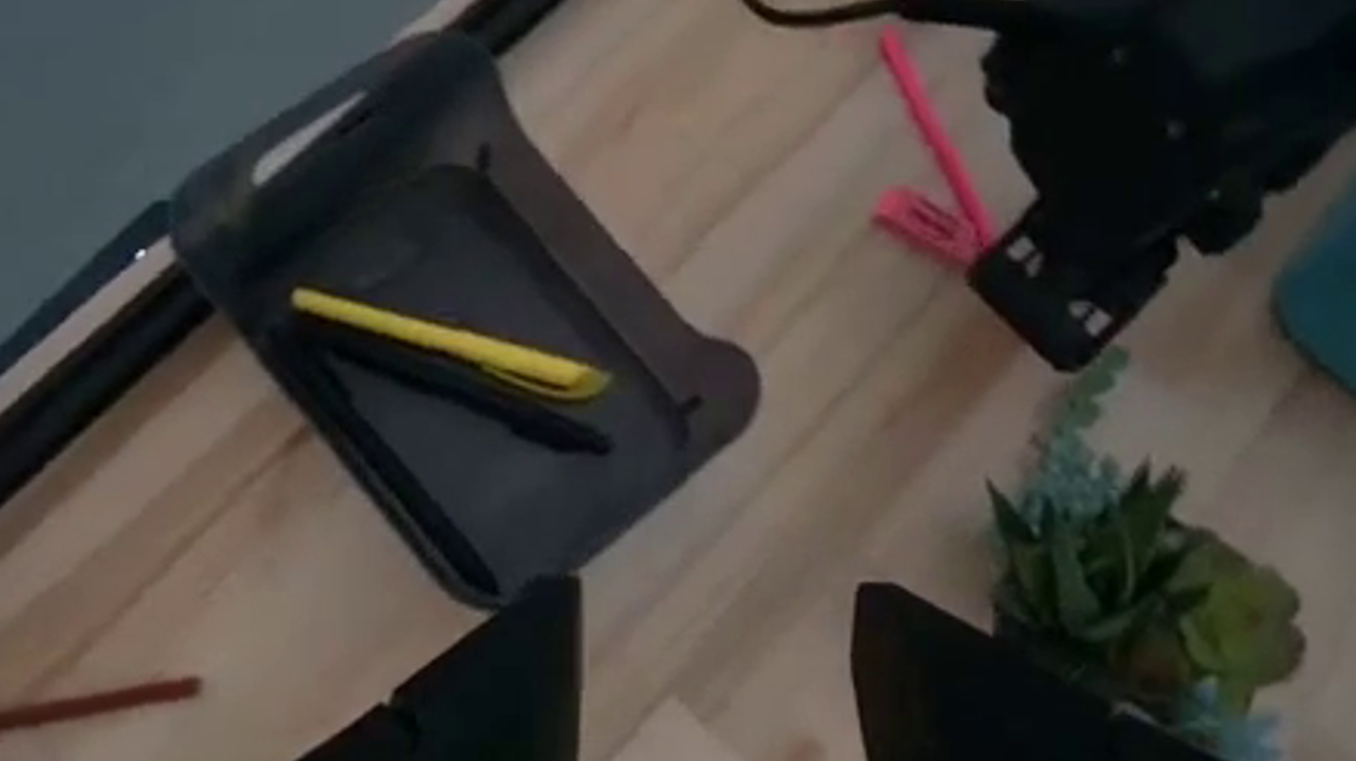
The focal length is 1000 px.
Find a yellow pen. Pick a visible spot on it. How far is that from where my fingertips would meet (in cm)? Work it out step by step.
Where the fingertips would meet: at (737, 640), depth ≈ 11.0 cm
Yellow pen: at (547, 374), depth ≈ 42.3 cm
Forward = object depth - fingertip depth = 42.3 - 11.0 = 31.3 cm
Right of the fingertips ≈ -5.1 cm
Down from the fingertips ≈ -5.8 cm
Total distance = sqrt(forward^2 + right^2 + down^2) = sqrt(31.3^2 + (-5.1)^2 + (-5.8)^2) = 32.2 cm
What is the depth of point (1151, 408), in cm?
47.0
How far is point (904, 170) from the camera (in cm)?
48.2
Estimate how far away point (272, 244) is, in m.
0.414
